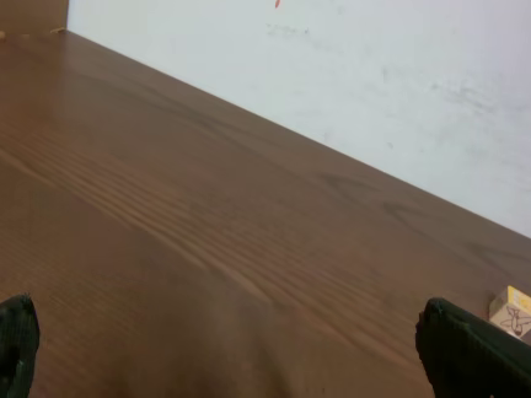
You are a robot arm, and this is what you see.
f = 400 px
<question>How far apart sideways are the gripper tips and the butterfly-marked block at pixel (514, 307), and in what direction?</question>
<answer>Right by 26.7 centimeters.</answer>
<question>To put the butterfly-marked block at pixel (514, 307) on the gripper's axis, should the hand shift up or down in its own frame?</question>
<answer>Down.</answer>
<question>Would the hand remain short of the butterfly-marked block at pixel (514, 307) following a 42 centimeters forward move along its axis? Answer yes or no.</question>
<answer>No.</answer>
